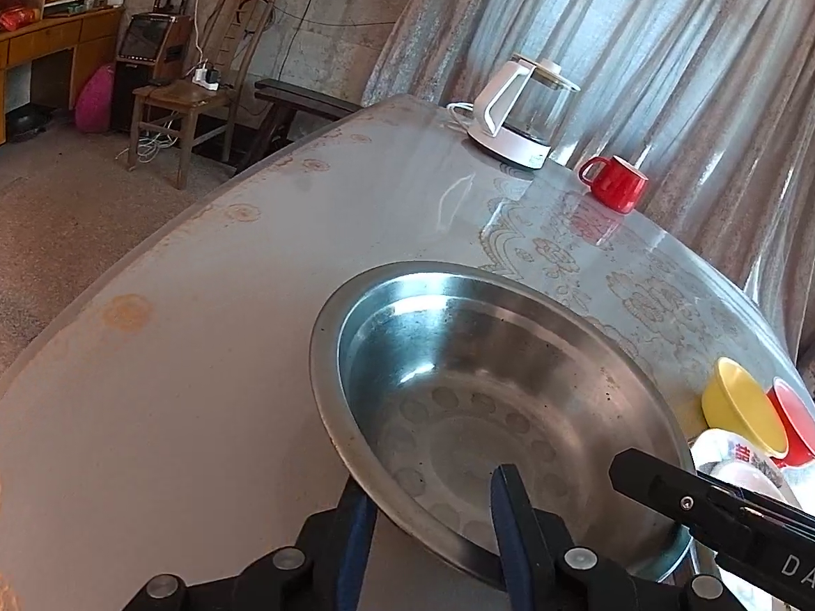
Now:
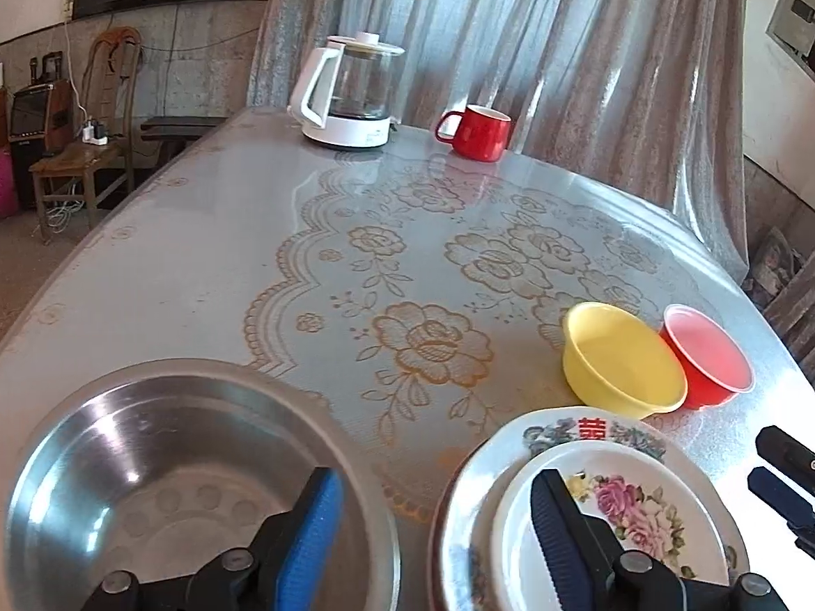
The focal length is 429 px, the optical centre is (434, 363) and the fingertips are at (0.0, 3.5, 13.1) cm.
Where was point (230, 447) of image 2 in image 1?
[512, 365]
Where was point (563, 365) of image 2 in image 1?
[702, 403]
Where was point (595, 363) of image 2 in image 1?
[738, 405]
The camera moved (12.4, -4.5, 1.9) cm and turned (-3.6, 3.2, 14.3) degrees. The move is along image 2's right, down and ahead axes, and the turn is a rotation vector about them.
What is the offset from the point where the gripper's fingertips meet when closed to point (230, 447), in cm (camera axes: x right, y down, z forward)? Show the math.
Match in image 1: (512, 365)
Lens distortion: too large to triangulate
Depth by eye ≈ 19.5 cm
Right of the camera ≈ -10.2 cm
Down from the camera ≈ 4.2 cm
Offset = (right, down, depth) − fingertips = (-10.2, 4.2, 19.5) − (0.0, 3.5, 13.1) = (-10.2, 0.7, 6.4) cm
Would closing now pinch that exact spot? no
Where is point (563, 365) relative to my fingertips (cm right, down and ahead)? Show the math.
Match in image 1: (702, 403)
Lens distortion: too large to triangulate
Depth by eye ≈ 32.5 cm
Right of the camera ≈ 10.2 cm
Down from the camera ≈ 0.1 cm
Offset = (right, down, depth) − fingertips = (10.2, 0.1, 32.5) − (0.0, 3.5, 13.1) = (10.2, -3.4, 19.4) cm
Would closing now pinch that exact spot? no
